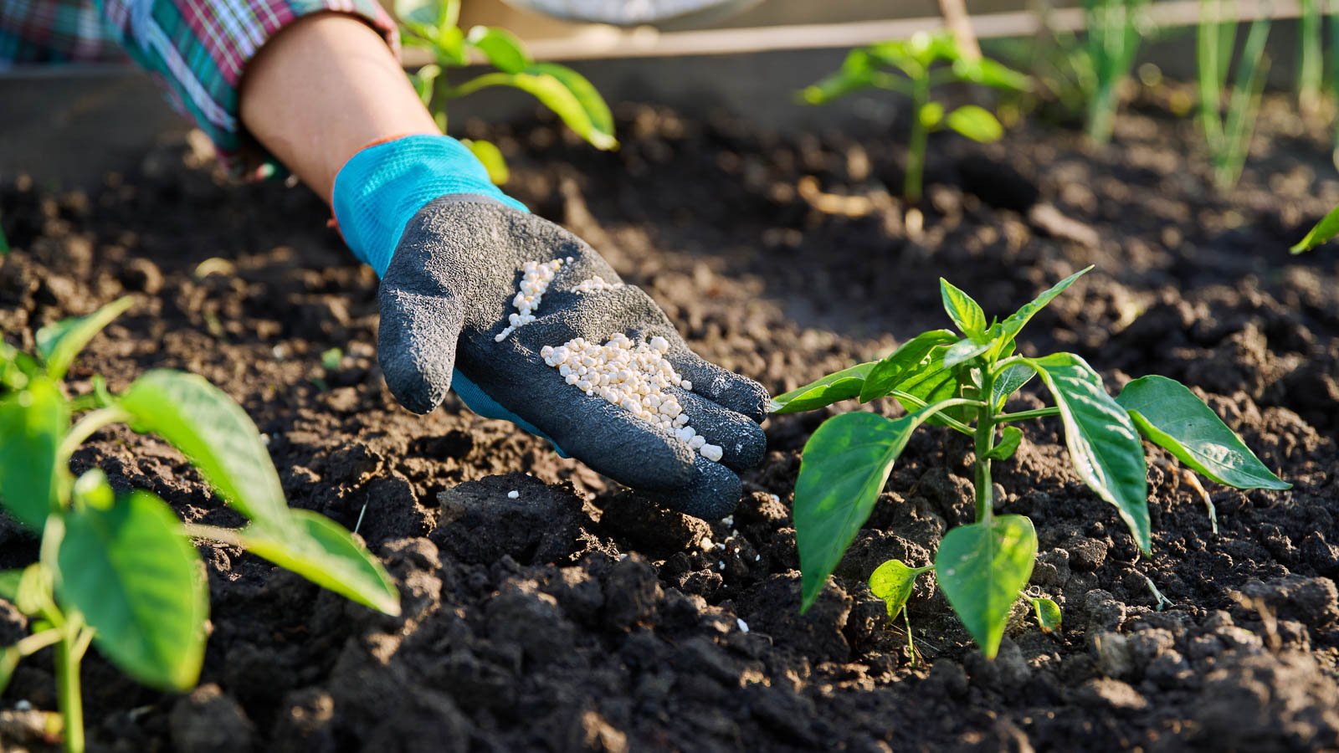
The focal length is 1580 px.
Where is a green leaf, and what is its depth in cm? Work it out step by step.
Position in the image: (843, 487)
Endpoints: (802, 610), (874, 414)
Apparent size = sqrt((874 - 802)^2 + (610 - 414)^2) = 209 px
Actual size: about 7.5 cm
Distance = focal length * actual size / apparent size = 1580 * 7.5 / 209 = 56.7 cm
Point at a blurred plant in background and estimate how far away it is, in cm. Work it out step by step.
Position in the image: (917, 84)
Endpoints: (805, 87), (1030, 87)
Apparent size = 1030 - 805 = 225 px
Actual size: about 14.8 cm
Distance = focal length * actual size / apparent size = 1580 * 14.8 / 225 = 103.9 cm
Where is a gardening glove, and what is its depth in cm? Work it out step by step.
Position in the image: (506, 376)
Endpoints: (338, 176), (740, 494)
Apparent size = sqrt((740 - 338)^2 + (494 - 176)^2) = 513 px
Actual size: about 22.0 cm
Distance = focal length * actual size / apparent size = 1580 * 22.0 / 513 = 67.8 cm
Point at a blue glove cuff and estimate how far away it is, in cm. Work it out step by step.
Position in the image: (403, 191)
Endpoints: (336, 222), (475, 157)
Apparent size = sqrt((475 - 336)^2 + (222 - 157)^2) = 153 px
Actual size: about 7.1 cm
Distance = focal length * actual size / apparent size = 1580 * 7.1 / 153 = 73.3 cm
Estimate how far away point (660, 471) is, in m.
0.619
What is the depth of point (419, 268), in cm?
65.6
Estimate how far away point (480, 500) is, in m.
0.642
